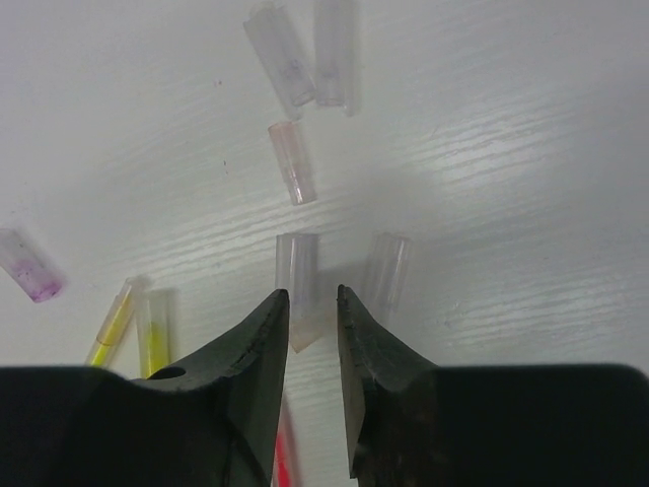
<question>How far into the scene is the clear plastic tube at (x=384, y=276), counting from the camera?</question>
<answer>Roughly 164 mm</answer>
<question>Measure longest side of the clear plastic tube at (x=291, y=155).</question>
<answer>Roughly 34 mm</answer>
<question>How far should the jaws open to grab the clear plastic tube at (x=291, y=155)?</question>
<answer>Roughly 12 mm</answer>
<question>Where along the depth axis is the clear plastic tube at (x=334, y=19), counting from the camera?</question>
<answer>Roughly 155 mm</answer>
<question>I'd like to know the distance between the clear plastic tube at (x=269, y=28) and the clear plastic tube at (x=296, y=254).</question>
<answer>Roughly 92 mm</answer>
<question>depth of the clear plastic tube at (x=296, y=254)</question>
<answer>Roughly 169 mm</answer>
